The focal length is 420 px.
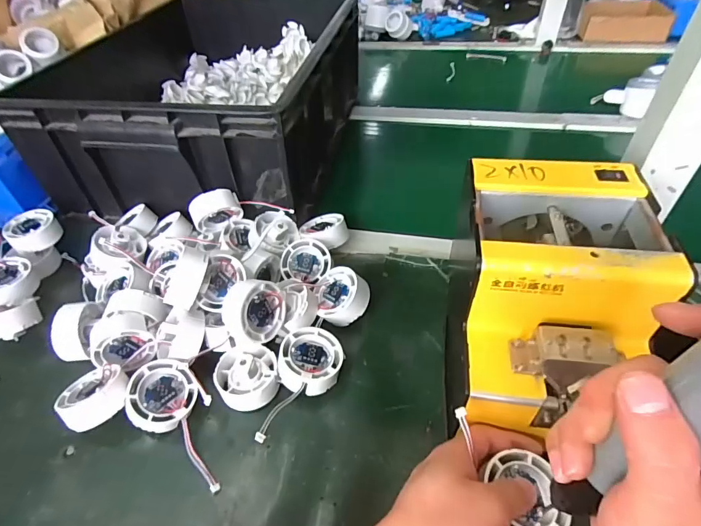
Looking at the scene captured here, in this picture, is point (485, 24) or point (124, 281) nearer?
point (124, 281)

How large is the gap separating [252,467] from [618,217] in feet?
1.126

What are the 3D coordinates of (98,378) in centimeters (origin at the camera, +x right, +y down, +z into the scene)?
(-22.4, 10.3, 36.5)

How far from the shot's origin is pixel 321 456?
32.8 cm

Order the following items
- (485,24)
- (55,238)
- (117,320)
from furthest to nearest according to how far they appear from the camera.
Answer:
1. (485,24)
2. (55,238)
3. (117,320)

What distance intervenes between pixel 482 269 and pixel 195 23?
0.767 meters

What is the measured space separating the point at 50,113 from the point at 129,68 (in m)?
0.275

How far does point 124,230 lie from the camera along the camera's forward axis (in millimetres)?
464

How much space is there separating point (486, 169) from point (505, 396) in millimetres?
171

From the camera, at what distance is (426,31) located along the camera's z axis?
1000 millimetres

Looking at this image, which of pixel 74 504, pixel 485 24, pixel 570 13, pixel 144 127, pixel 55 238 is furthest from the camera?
pixel 485 24

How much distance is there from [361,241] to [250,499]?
0.948ft

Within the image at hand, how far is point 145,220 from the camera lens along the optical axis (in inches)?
19.59

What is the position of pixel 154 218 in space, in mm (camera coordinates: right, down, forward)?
(-245, -56, 510)

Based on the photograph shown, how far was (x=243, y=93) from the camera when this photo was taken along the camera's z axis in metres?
0.658

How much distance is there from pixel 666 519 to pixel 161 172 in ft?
1.847

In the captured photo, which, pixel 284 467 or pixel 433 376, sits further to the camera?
pixel 433 376

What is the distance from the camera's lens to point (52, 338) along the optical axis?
1.205 feet

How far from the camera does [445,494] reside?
0.229 metres

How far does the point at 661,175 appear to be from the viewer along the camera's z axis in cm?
35.6

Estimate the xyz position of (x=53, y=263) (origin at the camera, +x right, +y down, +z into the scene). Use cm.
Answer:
(-35.4, 0.1, 48.4)

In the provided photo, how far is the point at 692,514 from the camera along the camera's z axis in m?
0.153

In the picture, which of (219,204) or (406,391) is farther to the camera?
(219,204)
